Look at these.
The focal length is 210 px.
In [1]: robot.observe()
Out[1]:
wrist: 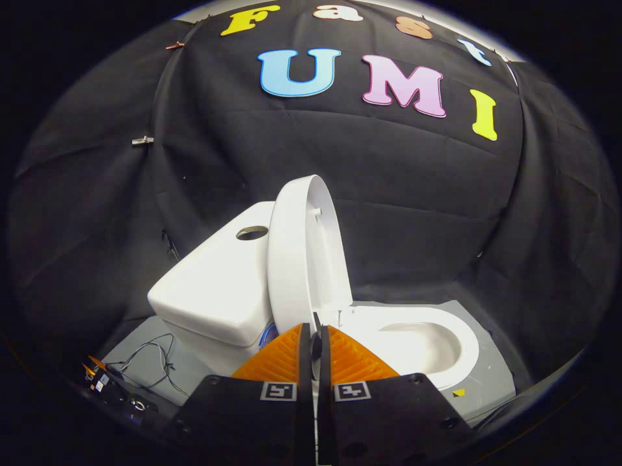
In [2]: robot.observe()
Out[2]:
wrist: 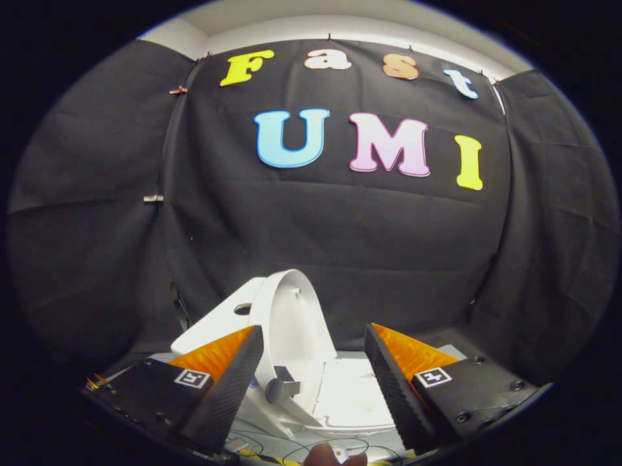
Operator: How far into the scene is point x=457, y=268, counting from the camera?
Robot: Its depth is about 84.3 centimeters.
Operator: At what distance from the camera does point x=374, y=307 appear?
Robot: Roughly 95.3 centimeters from the viewpoint.
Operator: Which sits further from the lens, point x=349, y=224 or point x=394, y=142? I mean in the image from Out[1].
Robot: Point x=349, y=224 is the more distant one.
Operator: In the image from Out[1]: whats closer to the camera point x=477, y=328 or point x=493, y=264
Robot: Point x=477, y=328 is in front.
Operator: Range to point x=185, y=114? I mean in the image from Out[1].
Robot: Depth: 68.1 centimeters.
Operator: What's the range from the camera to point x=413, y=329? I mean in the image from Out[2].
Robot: Maybe 97.1 centimeters.
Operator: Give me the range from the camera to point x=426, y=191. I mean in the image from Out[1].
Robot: It's about 78.4 centimeters away.
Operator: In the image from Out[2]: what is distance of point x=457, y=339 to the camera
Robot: 93.2 centimeters, roughly.
